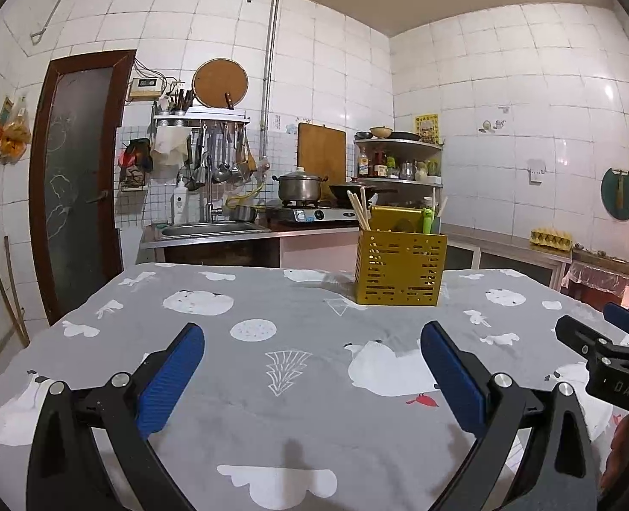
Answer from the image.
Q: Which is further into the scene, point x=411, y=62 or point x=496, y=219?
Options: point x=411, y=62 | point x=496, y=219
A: point x=411, y=62
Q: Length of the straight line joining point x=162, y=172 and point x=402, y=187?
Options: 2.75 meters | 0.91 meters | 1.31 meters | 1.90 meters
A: 1.90 meters
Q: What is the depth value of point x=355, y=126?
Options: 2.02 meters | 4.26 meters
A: 2.02 meters
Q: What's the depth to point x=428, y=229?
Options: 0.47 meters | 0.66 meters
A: 0.47 meters
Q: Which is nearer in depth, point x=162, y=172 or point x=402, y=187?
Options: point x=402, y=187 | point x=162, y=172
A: point x=162, y=172
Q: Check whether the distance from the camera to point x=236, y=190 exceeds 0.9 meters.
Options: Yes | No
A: Yes
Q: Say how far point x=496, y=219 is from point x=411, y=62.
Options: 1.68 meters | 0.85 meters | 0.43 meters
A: 1.68 meters
